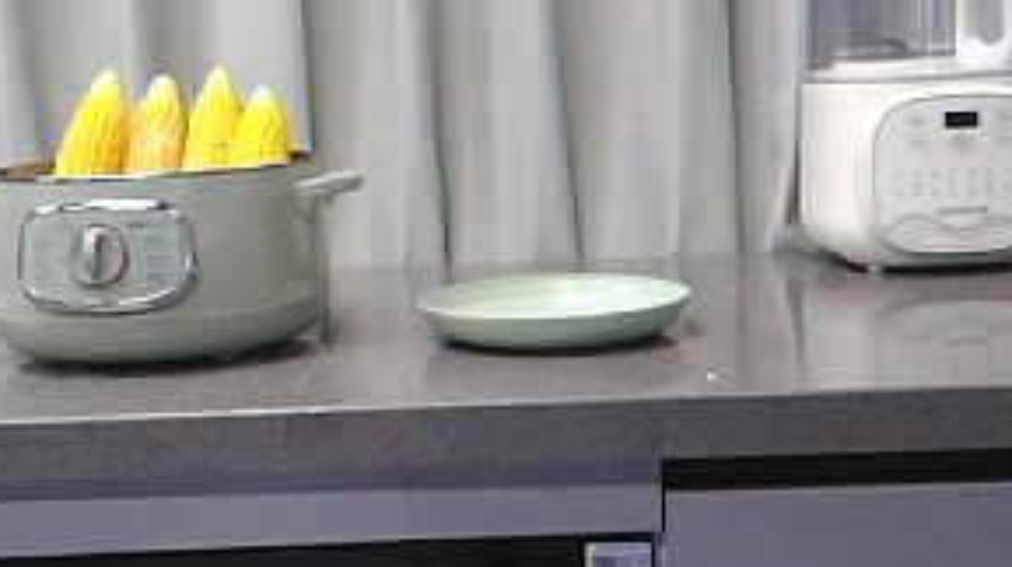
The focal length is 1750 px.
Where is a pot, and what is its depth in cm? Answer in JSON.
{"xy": [113, 267], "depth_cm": 114.0}
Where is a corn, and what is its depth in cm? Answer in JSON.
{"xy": [99, 124], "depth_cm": 130.8}
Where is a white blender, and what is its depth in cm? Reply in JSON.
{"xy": [922, 159], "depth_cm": 144.1}
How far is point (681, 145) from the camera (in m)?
1.649
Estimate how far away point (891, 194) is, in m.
1.447
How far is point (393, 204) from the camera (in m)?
1.676
